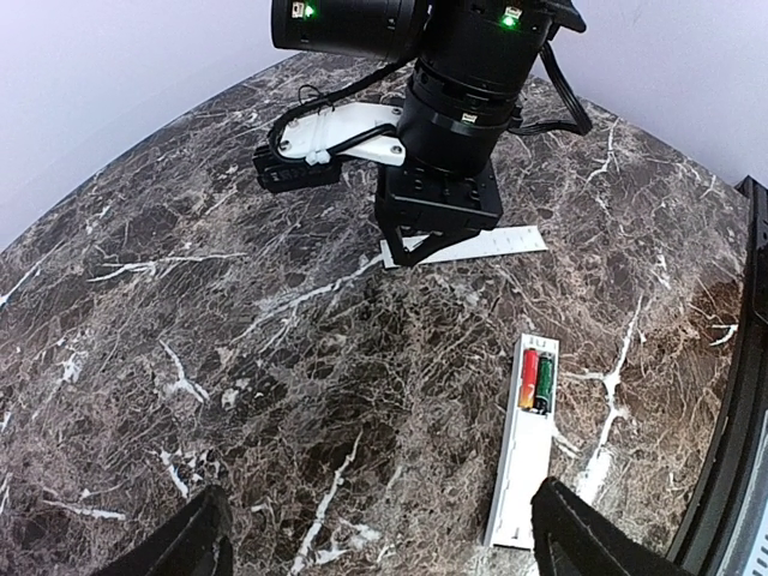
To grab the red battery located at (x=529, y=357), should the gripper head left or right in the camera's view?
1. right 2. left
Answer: 1. right
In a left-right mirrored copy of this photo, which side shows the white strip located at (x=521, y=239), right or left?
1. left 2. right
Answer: 1. left
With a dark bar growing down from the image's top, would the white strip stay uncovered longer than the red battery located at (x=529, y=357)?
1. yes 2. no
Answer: 2. no
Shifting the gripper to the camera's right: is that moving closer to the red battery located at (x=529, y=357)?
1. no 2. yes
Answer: 2. yes
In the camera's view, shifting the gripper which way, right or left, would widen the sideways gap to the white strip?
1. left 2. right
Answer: 1. left
